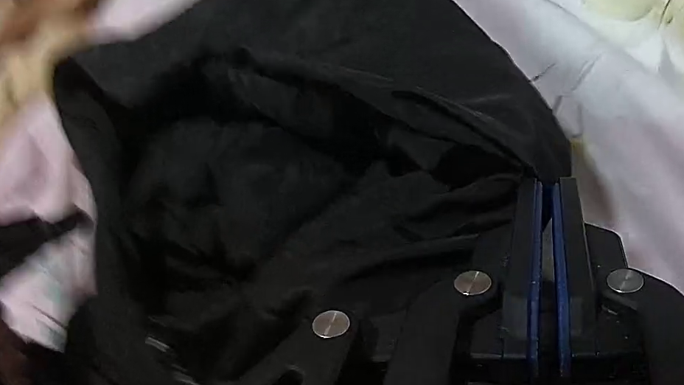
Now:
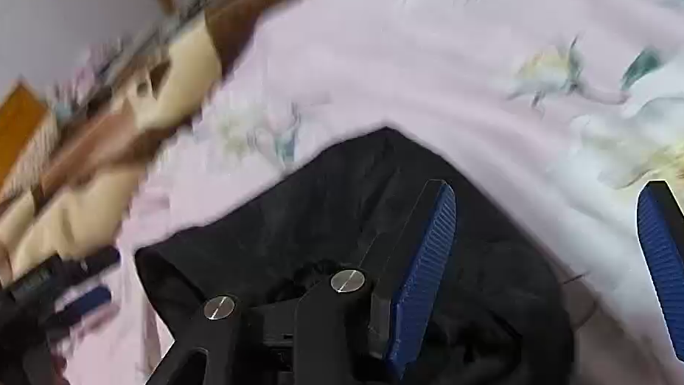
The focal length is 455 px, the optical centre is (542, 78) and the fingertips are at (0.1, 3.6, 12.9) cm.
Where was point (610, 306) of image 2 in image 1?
[572, 103]
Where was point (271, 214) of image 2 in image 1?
[197, 17]
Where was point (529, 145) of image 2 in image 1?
out of view
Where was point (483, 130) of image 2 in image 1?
out of view
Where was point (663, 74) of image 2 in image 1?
out of view
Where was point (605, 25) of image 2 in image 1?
out of view
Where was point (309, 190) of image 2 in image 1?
out of view
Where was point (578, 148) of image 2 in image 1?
out of view
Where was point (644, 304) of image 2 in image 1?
[612, 106]
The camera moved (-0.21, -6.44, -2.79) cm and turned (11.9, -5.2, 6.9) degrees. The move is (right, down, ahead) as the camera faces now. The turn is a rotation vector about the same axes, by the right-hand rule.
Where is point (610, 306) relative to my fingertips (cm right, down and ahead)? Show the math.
In image 1: (572, 103)
Lens distortion: too large to triangulate
Depth by eye ≈ 20.5 cm
Right of the camera ≈ 3.4 cm
Down from the camera ≈ 11.4 cm
Offset = (right, down, depth) − fingertips = (3.4, 11.4, 20.5) − (0.1, 3.6, 12.9) = (3.3, 7.8, 7.6) cm
Between the fingers? no
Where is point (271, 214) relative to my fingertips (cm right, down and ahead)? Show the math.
In image 1: (197, 17)
Lens distortion: too large to triangulate
Depth by eye ≈ 28.6 cm
Right of the camera ≈ -20.3 cm
Down from the camera ≈ 10.2 cm
Offset = (right, down, depth) − fingertips = (-20.3, 10.2, 28.6) − (0.1, 3.6, 12.9) = (-20.4, 6.6, 15.7) cm
Between the fingers? no
